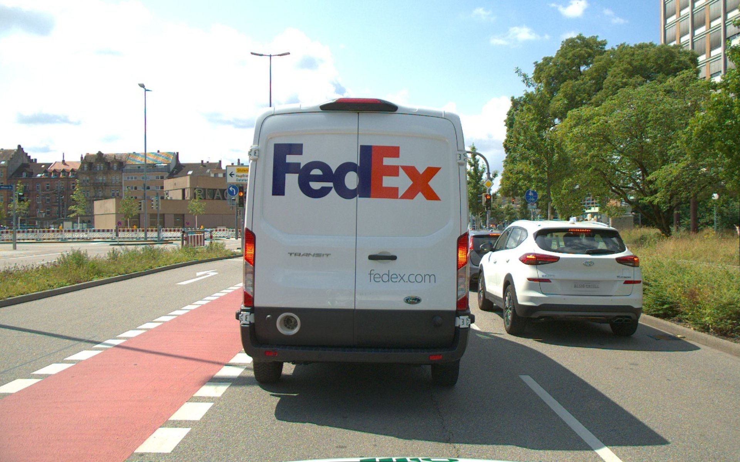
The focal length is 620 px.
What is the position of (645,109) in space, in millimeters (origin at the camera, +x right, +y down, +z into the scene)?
(13082, -5464, 30246)

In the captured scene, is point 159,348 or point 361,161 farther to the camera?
point 159,348

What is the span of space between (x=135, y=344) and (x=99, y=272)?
31.2ft

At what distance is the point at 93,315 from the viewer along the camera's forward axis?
33.9 feet

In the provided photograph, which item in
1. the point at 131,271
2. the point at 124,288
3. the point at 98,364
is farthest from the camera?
the point at 131,271

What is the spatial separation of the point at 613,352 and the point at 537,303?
3.77 ft

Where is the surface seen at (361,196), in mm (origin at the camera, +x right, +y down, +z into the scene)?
(-122, -242, 5208)

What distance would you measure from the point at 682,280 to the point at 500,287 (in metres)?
2.92

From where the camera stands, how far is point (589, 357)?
24.8 ft

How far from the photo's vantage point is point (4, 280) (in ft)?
41.6

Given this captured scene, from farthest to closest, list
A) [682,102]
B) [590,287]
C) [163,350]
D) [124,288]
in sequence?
[682,102], [124,288], [590,287], [163,350]

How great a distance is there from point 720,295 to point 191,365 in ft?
24.1

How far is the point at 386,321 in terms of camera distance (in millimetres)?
5073

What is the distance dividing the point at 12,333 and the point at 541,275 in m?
7.30

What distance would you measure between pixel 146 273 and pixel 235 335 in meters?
10.3

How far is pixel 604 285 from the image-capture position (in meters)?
8.51

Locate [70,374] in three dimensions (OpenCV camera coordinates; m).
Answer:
(-3.14, 1.44, 6.40)

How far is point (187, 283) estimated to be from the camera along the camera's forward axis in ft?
52.3

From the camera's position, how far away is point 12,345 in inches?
303

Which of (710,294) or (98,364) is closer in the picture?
(98,364)

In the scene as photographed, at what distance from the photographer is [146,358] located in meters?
7.19

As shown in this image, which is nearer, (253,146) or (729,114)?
(253,146)

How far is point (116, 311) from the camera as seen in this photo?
10759mm
